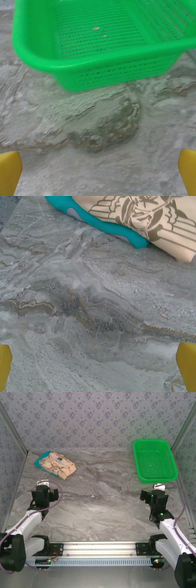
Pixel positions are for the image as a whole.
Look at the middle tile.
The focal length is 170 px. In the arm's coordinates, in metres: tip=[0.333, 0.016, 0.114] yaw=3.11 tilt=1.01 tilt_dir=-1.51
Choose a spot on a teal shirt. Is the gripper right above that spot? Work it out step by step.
Teal shirt: pixel (92, 215)
Spot straight below the gripper: (105, 372)
Error right in the image ≈ -0.009 m
Error up in the image ≈ 0.220 m
Image right, in the arm's axes = (cos(yaw), sin(yaw)) = (cos(3.11), sin(3.11)) = (-1.000, 0.032)
Image up, in the arm's axes = (-sin(yaw), cos(yaw)) = (-0.032, -1.000)
Move = error right × image right + error up × image up = -0.009 × (-1.000, 0.032) + 0.220 × (-0.032, -1.000) = (0.002, -0.220) m
Target = tip + move = (0.333, 0.016) + (0.002, -0.220) = (0.335, -0.204) m
Distance to move = √(0.002² + (-0.220)²) = 0.220 m
Lined up (within 0.02 m)? 0.220 ≥ 0.02, so no
